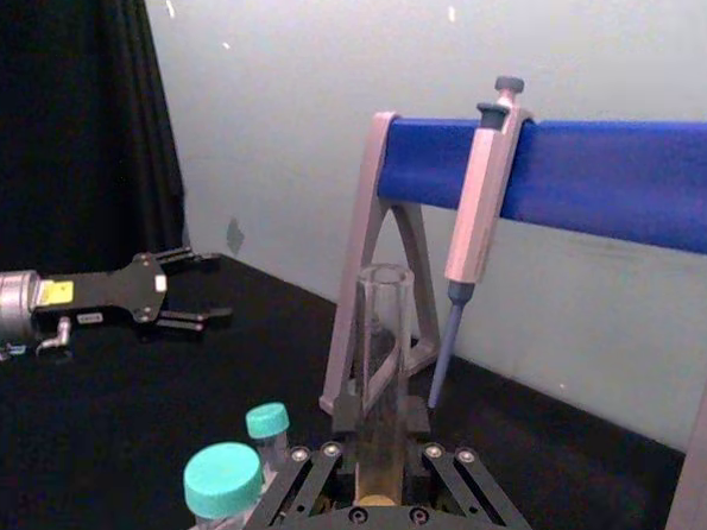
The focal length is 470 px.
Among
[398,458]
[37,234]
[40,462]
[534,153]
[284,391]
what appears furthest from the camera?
[37,234]

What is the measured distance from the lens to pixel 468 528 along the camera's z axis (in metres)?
0.097

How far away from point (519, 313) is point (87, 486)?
409 mm

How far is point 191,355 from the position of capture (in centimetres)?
55.3

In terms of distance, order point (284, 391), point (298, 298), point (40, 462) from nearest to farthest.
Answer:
point (40, 462) < point (284, 391) < point (298, 298)

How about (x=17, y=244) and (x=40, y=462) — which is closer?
(x=40, y=462)

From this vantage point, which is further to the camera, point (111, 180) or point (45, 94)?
point (111, 180)

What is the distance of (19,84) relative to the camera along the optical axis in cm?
81.2

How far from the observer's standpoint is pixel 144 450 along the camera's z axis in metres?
0.400

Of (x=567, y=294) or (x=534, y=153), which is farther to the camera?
(x=567, y=294)

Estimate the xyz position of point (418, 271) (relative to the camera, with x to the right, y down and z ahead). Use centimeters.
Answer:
(6.8, 0.7, 48.3)

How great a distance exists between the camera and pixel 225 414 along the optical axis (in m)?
0.446

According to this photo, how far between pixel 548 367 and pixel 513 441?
3.80 inches

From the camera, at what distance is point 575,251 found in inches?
16.26

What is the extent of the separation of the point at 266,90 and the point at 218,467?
0.601 m

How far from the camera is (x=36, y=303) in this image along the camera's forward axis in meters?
0.366

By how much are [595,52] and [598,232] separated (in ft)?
0.592

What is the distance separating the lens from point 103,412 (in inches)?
17.84

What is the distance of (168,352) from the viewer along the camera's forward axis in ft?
1.841

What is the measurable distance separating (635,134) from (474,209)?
0.325 feet

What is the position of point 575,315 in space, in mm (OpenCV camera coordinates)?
(205, 47, 428)

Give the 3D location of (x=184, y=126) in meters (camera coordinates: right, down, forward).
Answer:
(-0.331, -0.272, 0.917)

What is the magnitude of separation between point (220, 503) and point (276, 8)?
0.626 meters
